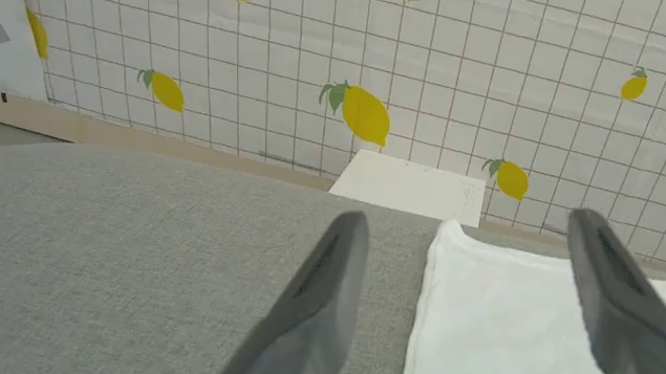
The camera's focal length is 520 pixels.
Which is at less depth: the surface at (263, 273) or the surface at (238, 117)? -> surface at (263, 273)
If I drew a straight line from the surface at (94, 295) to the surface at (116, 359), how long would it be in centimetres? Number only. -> 4.4
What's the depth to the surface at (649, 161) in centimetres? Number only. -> 72.3
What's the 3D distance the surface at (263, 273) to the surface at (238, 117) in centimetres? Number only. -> 70.4
